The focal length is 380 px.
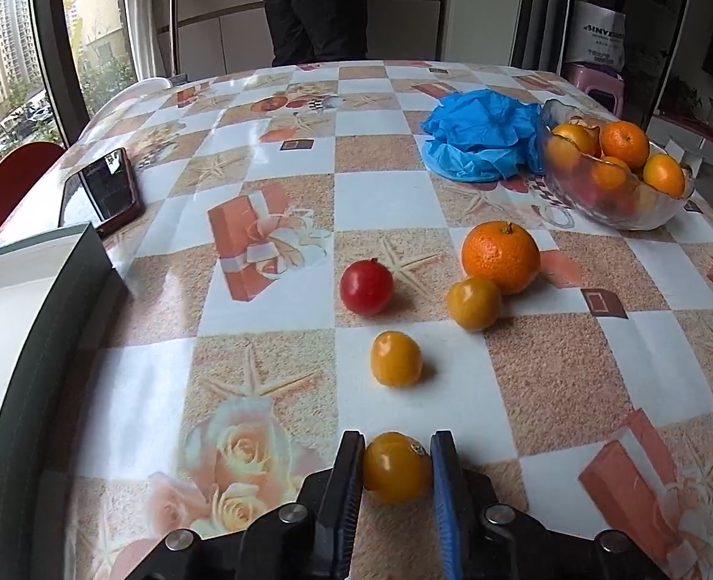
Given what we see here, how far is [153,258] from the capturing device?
202 mm

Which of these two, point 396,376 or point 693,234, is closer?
point 396,376

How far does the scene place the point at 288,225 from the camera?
211 mm

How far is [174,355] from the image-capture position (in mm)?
153

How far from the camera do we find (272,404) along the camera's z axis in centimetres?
13.6

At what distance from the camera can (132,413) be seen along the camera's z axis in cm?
13.4

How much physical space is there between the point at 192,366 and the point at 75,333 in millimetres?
83

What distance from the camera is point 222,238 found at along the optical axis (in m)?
0.207

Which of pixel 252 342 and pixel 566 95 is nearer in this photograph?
pixel 252 342

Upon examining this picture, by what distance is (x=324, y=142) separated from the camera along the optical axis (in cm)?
28.7

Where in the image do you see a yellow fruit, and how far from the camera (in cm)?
[395,466], 10.0 cm

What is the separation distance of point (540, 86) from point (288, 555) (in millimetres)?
590

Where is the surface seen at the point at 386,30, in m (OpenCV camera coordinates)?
(0.084, -1.053, 1.247)

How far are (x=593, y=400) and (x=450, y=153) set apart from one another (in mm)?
188

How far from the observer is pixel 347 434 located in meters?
0.112

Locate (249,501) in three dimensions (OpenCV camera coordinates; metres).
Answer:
(-0.039, 0.070, 0.111)

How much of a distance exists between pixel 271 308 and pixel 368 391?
61 millimetres
